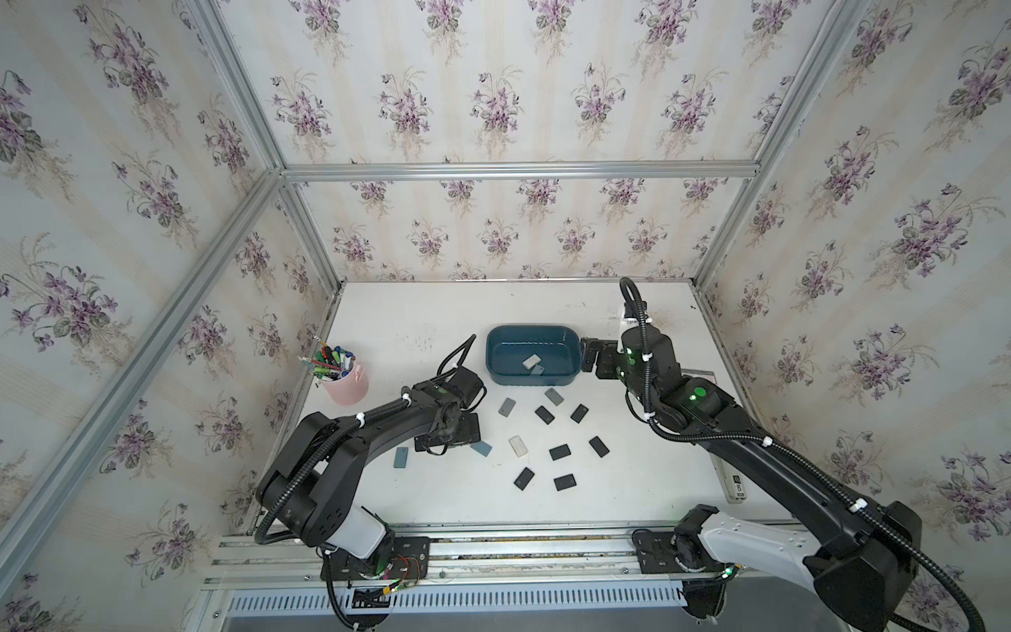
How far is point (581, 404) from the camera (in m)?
0.948
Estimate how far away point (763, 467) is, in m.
0.464
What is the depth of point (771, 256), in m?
0.963
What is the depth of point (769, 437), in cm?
46.7
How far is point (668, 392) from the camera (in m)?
0.563
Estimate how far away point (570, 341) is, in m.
1.016
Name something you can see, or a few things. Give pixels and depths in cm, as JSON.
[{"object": "grey eraser", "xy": [507, 405], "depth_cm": 94.8}, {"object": "white eraser", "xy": [516, 442], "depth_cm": 88.5}, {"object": "grey eraser by box", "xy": [553, 396], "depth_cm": 96.4}]
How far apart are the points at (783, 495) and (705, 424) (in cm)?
11.0
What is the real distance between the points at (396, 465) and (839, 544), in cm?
75.0
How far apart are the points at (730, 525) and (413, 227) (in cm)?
100.0
